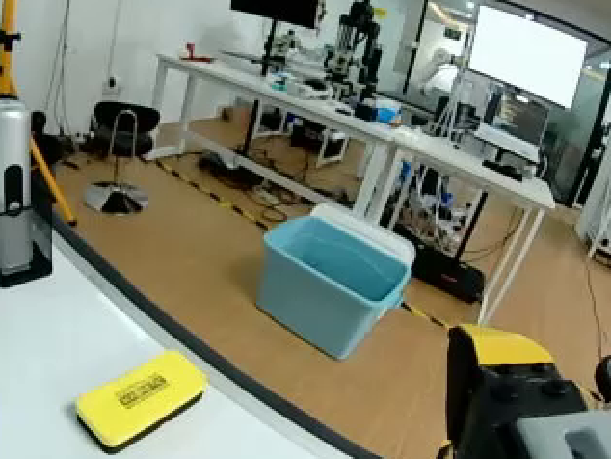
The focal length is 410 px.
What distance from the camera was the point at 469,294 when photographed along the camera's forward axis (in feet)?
6.925

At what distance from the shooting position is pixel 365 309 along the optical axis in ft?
4.521

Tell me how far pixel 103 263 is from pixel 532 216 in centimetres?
412.0

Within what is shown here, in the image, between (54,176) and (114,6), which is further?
(114,6)

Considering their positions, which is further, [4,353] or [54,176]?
[54,176]

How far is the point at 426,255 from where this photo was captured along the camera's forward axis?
235.8cm

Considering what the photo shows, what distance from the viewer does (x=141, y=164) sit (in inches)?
98.21

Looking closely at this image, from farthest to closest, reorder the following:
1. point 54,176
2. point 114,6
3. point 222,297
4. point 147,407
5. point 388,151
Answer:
1. point 114,6
2. point 54,176
3. point 388,151
4. point 222,297
5. point 147,407

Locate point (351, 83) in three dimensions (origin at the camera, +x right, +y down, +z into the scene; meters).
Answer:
(0.387, -1.105, 3.005)

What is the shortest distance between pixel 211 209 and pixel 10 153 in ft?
6.512

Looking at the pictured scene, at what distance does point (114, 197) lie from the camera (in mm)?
1992

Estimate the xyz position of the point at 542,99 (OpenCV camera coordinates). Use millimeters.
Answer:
(1226, -568, 1722)

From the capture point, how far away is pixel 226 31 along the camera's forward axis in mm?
3435

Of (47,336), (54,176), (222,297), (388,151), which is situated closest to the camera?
(47,336)

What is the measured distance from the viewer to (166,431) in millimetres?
296

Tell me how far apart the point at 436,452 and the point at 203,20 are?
3.487 meters

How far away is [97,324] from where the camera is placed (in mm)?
365

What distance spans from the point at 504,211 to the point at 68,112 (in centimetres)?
405.0

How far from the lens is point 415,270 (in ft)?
7.381

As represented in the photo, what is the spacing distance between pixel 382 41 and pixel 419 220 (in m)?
3.724

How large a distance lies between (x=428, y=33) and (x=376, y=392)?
203.26 inches

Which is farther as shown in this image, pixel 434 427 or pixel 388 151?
pixel 388 151

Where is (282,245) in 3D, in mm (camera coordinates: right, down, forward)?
(-91, 66, 1631)
